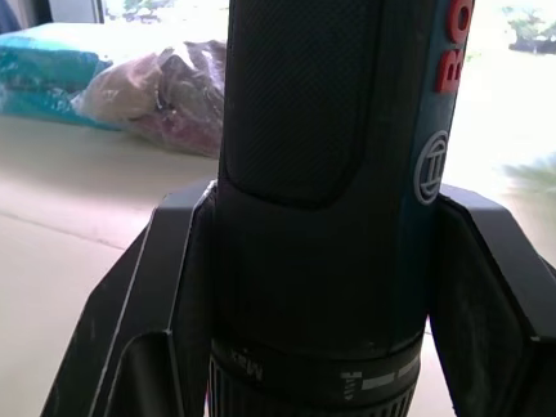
- point column 252, row 182 camera depth (metres): 0.074
- point column 485, row 249 ↔ point column 252, row 182 distance (metres): 0.033
- point column 192, row 215 z-depth (metres): 0.079
- point column 458, row 352 to point column 301, row 188 dist (metres): 0.033
- point column 301, row 188 range from camera (metres): 0.071
- point column 510, row 395 camera range (metres): 0.065
